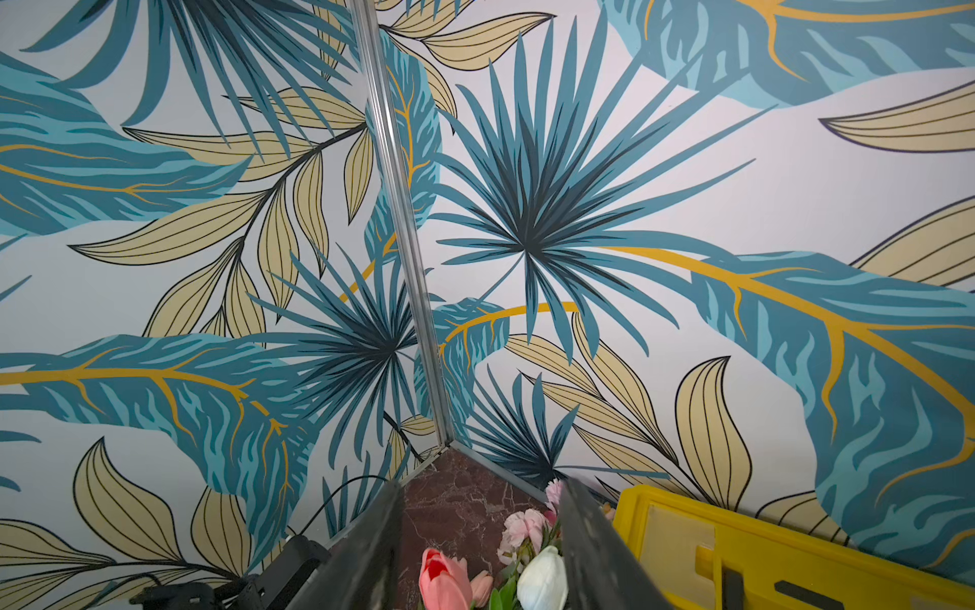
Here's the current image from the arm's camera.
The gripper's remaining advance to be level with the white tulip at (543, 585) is 72 millimeters.
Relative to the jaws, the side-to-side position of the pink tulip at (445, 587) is 24 millimeters to the left.
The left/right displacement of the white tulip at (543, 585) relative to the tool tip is 45 millimeters to the right.
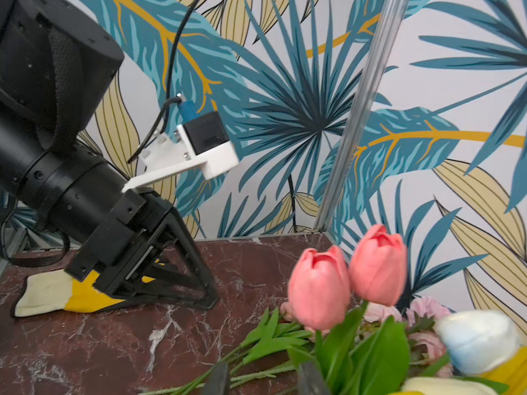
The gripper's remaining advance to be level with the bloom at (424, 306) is 268 millimeters.
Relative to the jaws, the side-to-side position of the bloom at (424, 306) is 249 millimeters to the right.
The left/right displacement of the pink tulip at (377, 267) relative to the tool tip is 67 millimeters to the right.
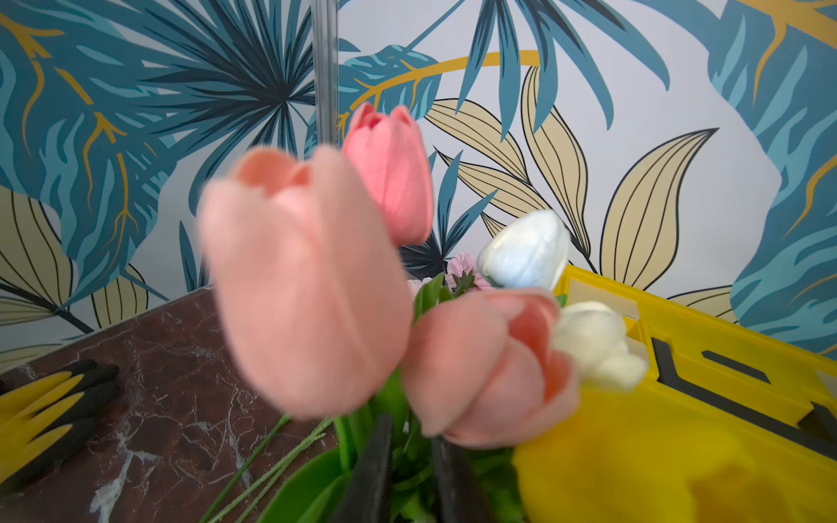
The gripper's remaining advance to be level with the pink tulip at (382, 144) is 35 millimeters.
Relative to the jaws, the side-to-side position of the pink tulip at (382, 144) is 10 millimeters to the left.
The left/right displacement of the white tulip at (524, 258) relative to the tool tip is 47 millimeters to the right.
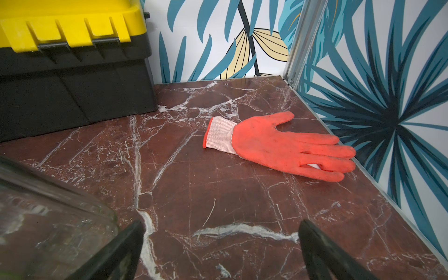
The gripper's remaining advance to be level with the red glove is 150 millimeters.
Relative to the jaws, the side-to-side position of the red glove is 95 millimeters to the right.
